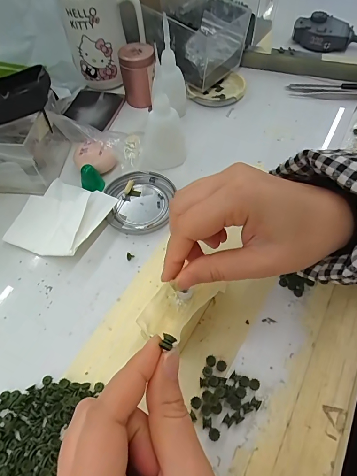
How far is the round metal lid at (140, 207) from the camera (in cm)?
32.6
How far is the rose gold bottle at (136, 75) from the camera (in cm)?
40.2
